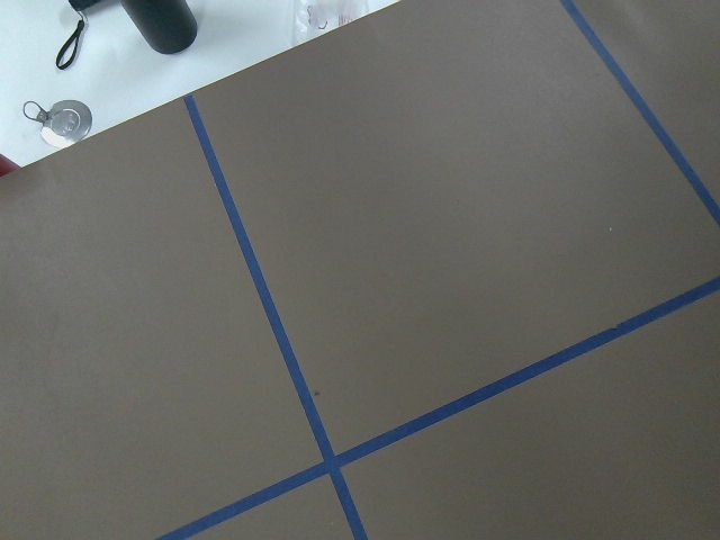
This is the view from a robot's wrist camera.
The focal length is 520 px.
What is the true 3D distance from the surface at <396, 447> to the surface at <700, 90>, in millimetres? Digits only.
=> 445
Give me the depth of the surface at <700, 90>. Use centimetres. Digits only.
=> 50.3
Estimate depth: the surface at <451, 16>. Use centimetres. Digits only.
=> 55.2
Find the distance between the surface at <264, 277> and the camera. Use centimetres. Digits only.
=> 49.4
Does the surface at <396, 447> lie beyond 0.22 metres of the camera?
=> yes
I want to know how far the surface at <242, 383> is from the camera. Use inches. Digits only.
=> 18.4
